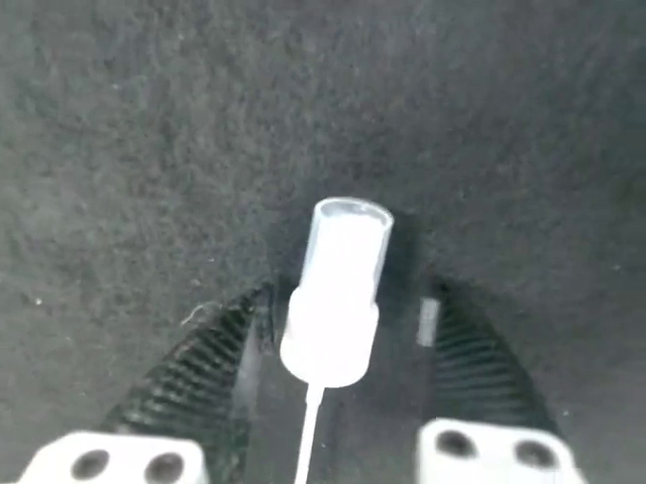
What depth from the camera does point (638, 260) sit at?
0.361ft

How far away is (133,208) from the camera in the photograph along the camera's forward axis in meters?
0.113

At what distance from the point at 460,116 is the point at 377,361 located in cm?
7.1

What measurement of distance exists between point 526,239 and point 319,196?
0.050m

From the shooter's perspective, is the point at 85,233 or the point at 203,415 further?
the point at 85,233

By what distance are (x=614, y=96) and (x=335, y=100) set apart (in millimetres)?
57

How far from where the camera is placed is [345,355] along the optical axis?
0.109 m

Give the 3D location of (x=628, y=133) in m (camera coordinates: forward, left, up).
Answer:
(0.097, -0.066, 0.022)

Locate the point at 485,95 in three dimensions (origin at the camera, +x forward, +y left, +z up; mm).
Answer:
(96, -35, 30)

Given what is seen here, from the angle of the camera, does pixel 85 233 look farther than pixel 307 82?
Yes

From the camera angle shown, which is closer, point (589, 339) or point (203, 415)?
point (203, 415)

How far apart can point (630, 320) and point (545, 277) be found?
0.087 ft

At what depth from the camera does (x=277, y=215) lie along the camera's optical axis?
0.111m

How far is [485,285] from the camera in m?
0.116

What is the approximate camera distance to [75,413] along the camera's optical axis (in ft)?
0.488

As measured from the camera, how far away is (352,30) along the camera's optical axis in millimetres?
92

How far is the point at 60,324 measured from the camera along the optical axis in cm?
13.2

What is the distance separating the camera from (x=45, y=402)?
0.147 meters

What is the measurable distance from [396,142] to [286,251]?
0.125 ft

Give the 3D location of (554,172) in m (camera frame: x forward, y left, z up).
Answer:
(0.102, -0.053, 0.014)

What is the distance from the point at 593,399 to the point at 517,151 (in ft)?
0.262
